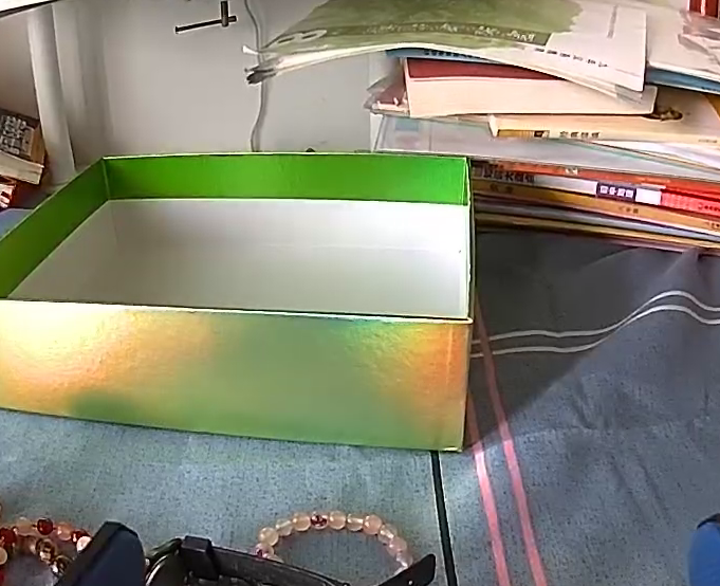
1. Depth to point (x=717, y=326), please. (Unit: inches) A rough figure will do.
14
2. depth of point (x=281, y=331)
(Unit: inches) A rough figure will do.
11
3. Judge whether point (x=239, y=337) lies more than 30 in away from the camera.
No.
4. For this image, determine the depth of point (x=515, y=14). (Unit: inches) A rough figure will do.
17
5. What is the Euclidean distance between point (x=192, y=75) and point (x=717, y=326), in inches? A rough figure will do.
22
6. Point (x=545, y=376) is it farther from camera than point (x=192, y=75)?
No.
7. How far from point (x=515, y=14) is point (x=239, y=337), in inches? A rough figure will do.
12
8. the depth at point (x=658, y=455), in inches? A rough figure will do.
11
